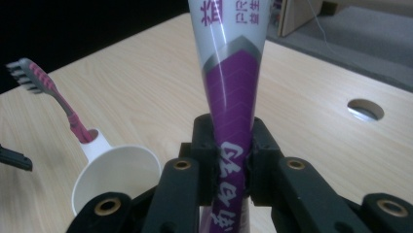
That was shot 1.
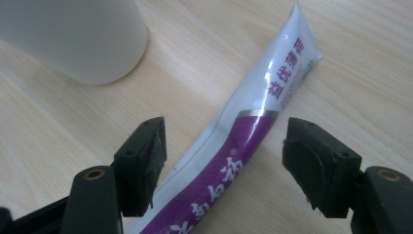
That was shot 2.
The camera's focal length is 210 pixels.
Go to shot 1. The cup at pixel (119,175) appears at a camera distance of 22 centimetres.
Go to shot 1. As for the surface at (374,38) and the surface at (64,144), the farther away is the surface at (374,38).
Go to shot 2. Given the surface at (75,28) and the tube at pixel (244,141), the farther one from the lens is the tube at pixel (244,141).
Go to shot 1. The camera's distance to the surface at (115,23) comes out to 65 centimetres.
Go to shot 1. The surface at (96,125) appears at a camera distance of 36 centimetres.
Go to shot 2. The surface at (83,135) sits 15 centimetres from the camera.
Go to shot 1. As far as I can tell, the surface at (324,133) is 31 centimetres from the camera.
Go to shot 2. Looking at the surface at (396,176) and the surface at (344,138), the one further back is the surface at (344,138).
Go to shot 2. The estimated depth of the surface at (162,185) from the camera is 13 centimetres.
